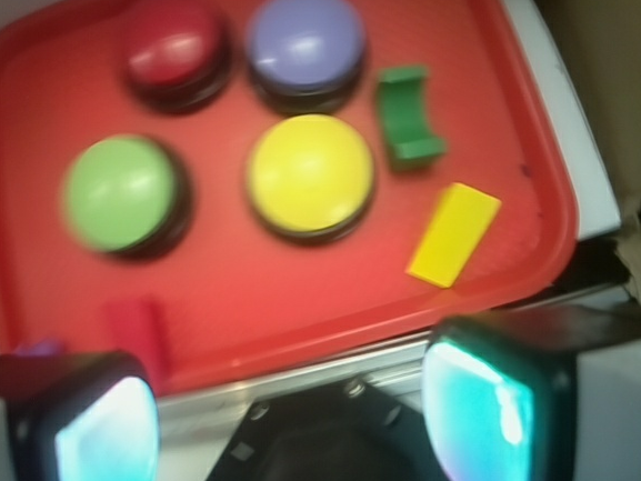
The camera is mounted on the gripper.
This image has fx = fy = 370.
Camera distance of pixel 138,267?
243 mm.

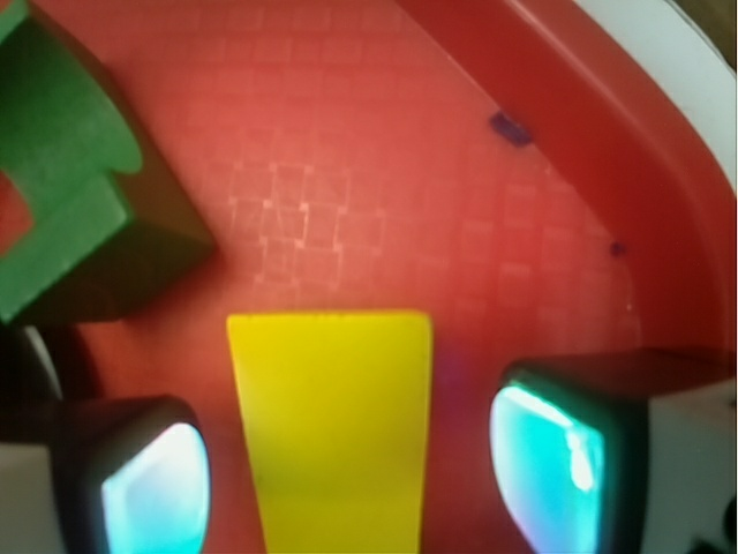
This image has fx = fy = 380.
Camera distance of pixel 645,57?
81 mm.

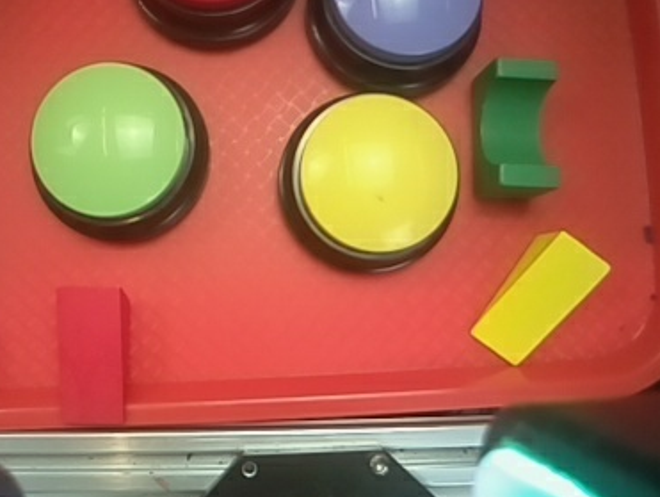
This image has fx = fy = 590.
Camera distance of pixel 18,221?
276 mm.

